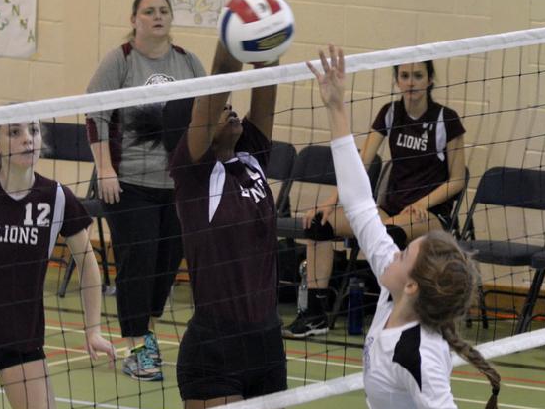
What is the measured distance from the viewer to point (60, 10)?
1575 centimetres

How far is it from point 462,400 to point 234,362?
463 cm

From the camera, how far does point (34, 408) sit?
7362mm

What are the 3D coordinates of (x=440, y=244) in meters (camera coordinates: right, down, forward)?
(0.44, 0.10, 5.82)

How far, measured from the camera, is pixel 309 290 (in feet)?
43.7

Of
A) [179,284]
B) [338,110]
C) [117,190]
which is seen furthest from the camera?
[179,284]

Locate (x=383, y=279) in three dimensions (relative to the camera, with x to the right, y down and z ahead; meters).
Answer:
(0.30, 0.20, 6.00)

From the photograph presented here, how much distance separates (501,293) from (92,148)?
308cm

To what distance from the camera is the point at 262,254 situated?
22.5 ft

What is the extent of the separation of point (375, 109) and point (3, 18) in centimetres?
310

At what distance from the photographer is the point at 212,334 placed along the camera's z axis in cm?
665

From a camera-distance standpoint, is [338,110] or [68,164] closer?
[338,110]

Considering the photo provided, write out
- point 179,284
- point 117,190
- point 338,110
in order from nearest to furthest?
point 338,110, point 117,190, point 179,284

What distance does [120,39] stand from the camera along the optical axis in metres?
15.5

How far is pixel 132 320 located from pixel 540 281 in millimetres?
2729

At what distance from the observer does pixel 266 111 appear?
7.12m

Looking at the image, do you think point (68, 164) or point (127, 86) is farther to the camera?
point (68, 164)

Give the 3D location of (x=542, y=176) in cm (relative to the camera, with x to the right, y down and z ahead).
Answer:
(160, -17, 1333)

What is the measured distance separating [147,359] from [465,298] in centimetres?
566

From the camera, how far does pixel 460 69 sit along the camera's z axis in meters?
14.1

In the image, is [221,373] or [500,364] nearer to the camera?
[221,373]

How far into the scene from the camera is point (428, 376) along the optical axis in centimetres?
563

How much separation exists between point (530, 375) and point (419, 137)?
5.94 ft
